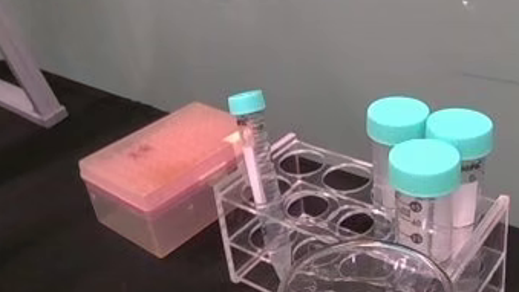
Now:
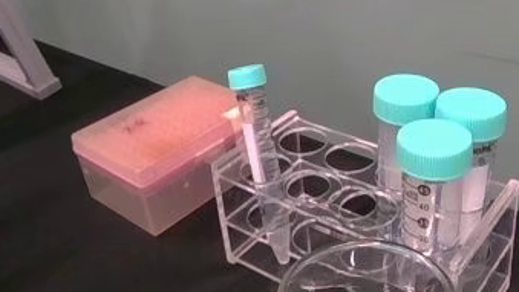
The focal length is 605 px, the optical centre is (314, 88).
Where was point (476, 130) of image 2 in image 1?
[465, 149]
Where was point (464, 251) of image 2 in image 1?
[456, 265]
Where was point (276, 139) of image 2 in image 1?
[276, 162]
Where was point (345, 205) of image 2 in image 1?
[342, 224]
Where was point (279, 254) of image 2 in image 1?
[281, 272]
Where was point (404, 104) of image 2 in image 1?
[396, 125]
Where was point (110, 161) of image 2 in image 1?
[117, 186]
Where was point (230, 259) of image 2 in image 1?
[233, 278]
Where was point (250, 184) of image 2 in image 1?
[251, 205]
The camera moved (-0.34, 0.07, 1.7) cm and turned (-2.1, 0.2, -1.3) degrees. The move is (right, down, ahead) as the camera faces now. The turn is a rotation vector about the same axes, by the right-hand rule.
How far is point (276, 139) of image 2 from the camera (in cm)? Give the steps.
Same point in image 1: (276, 162)
Lens distortion: small
Corrected for the turn = (276, 162) rotated by (2.1, -0.2, 1.3) degrees = (273, 139)
Shift in x = 273 - 276 = -3 px, too small to triangulate
Estimated depth: about 37.6 cm
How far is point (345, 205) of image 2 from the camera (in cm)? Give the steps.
Same point in image 1: (342, 224)
Lens distortion: small
Corrected for the turn = (342, 224) rotated by (2.1, -0.2, 1.3) degrees = (337, 201)
Shift in x = 337 - 345 = -8 px, too small to triangulate
Estimated depth: about 40.2 cm
